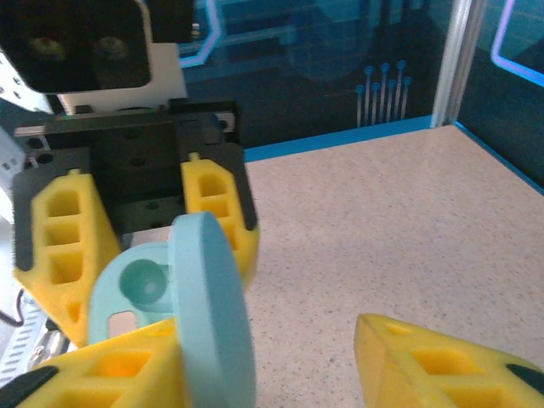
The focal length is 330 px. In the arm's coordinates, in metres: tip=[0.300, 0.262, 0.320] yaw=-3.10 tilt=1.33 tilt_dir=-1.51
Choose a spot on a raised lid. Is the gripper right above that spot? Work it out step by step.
Raised lid: pixel (212, 314)
Spot straight below the gripper: below the picture
Offset right in the picture ≈ -0.012 m
Offset up in the picture ≈ -0.007 m (as if seen from straight overhead; perspective puts the point's pixel above the landing spot)
Picture right, in the arm's axes = (cos(yaw), sin(yaw)) = (cos(-3.10), sin(-3.10)) = (-0.999, -0.042)
Picture up, in the arm's axes = (-sin(yaw), cos(yaw)) = (0.042, -0.999)
Move = offset right · picture right + offset up · picture up = -0.012 · (-0.999, -0.042) + (-0.007) · (0.042, -0.999) = (0.012, 0.007) m
Goal = tip + move = (0.300, 0.262) + (0.012, 0.007) = (0.312, 0.269) m
Length of the move = √(0.012² + 0.007²) = 0.014 m
Lined up (within 0.02 m)? 0.014 < 0.02, so yes
